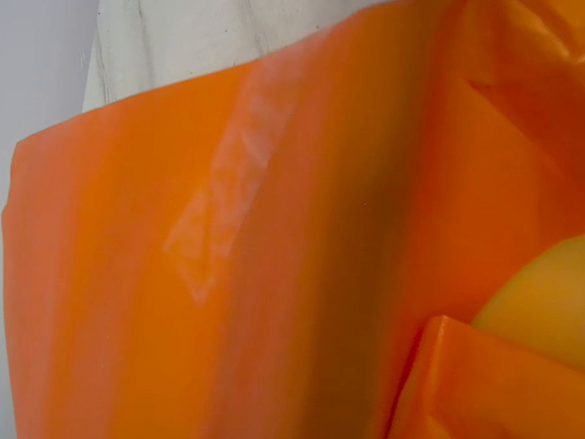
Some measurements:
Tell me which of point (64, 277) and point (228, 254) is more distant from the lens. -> Point (64, 277)
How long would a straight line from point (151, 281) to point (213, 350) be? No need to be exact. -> 3 cm
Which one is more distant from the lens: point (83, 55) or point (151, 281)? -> Point (83, 55)
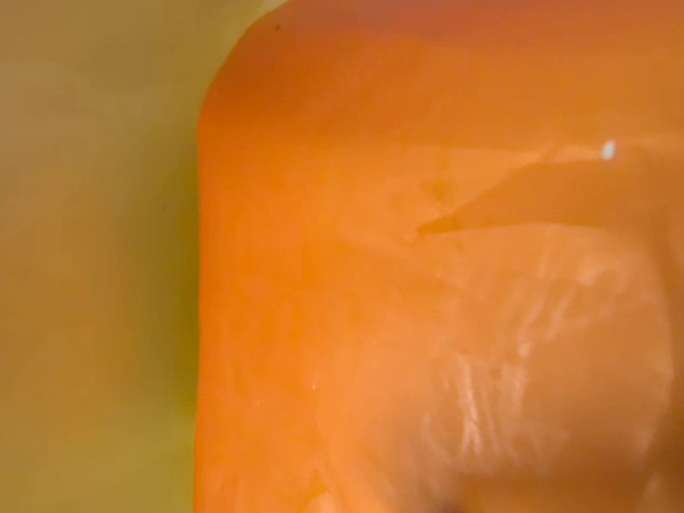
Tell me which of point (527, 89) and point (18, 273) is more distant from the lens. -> Point (18, 273)
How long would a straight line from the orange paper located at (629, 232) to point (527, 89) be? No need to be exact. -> 2 cm
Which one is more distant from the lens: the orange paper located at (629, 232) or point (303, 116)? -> Point (303, 116)
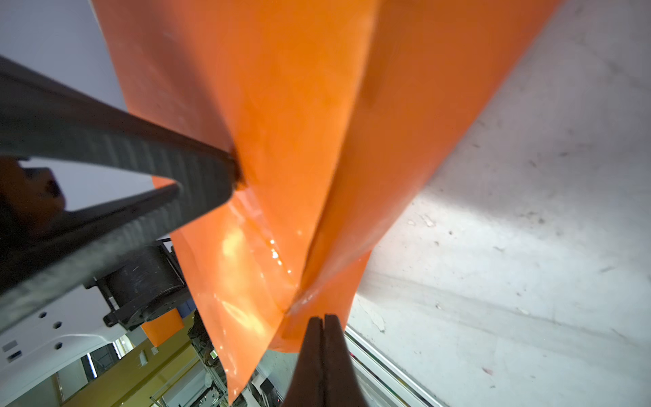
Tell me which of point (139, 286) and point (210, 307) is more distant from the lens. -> Point (139, 286)
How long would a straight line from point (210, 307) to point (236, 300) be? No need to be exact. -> 4 cm
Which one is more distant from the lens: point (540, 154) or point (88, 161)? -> Point (540, 154)
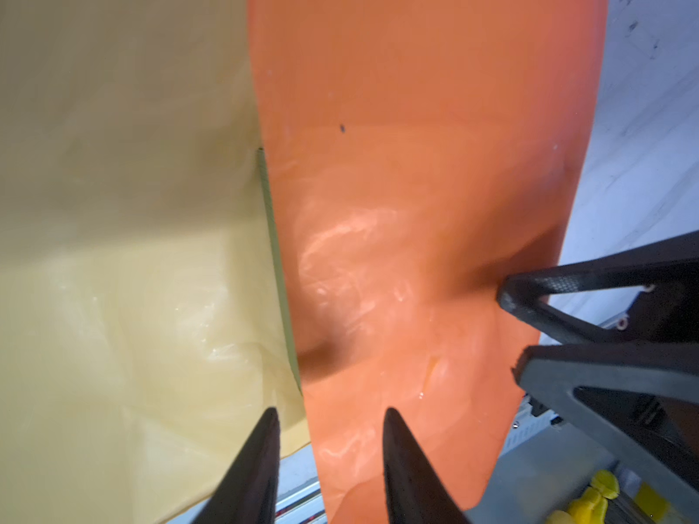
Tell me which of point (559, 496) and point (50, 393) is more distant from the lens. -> Point (559, 496)
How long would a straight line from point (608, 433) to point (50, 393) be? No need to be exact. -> 23 cm
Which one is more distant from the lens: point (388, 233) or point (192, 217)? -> Point (192, 217)
